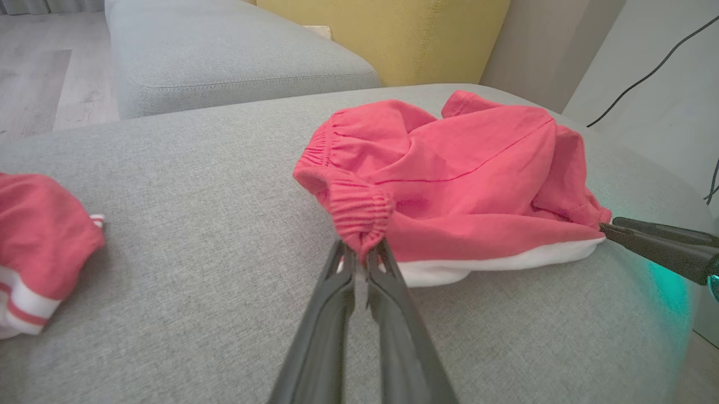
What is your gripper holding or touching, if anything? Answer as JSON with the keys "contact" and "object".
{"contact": true, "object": "gathered edge of a pinkish-red garment"}
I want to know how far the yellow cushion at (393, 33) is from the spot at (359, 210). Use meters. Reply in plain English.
The distance of the yellow cushion at (393, 33) from the spot at (359, 210) is about 0.741 m.
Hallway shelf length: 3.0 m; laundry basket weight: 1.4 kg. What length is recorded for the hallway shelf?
The hallway shelf's length is recorded as 3.0 m.
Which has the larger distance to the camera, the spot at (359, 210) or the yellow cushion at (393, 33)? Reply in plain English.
Comparing the spot at (359, 210) with the yellow cushion at (393, 33), the object at greater depth is the yellow cushion.
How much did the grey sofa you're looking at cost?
I can't tell what the sofa cost from a photo.
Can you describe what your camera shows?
My gripper is at the gathered edge of a pinkish-red and white garment on a grey sofa, with another dark gripper at its right end, more red and white fabric on the left and a yellow cushion behind.
